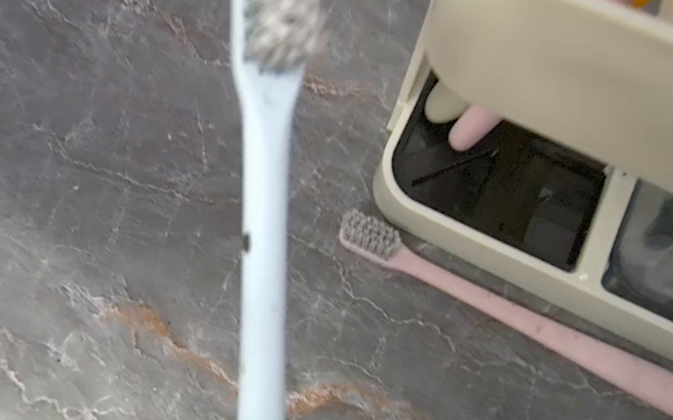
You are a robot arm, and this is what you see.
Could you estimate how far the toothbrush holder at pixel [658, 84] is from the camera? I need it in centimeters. 10.8 cm
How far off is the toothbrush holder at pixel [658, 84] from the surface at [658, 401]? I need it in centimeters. 12.0 cm
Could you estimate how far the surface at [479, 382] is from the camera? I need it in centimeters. 19.1 cm
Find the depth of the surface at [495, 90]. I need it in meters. 0.123 m
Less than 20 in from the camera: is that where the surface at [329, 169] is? Yep
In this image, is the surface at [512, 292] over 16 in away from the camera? Nope
